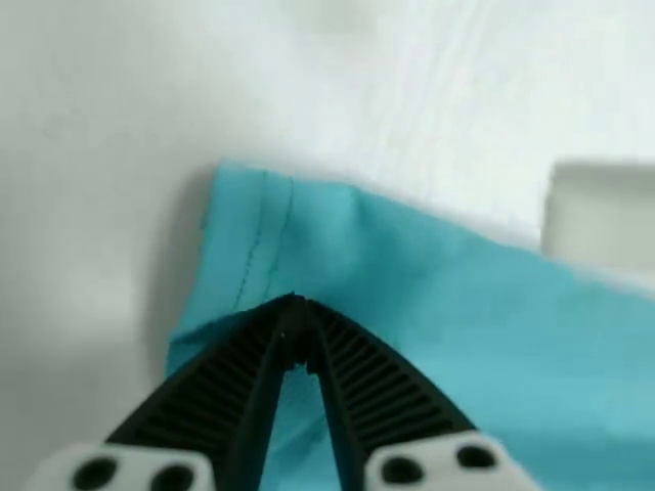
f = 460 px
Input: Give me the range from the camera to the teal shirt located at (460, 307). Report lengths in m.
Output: 0.130 m
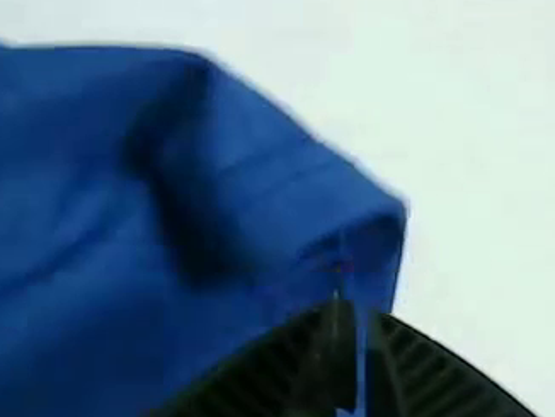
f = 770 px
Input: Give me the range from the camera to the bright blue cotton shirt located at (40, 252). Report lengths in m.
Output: 0.185 m
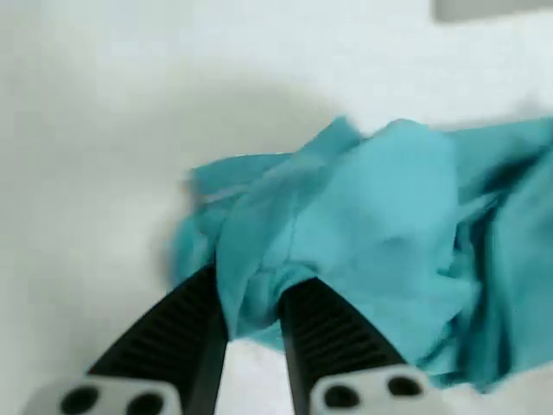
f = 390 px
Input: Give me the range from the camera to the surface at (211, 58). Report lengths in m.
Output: 0.204 m
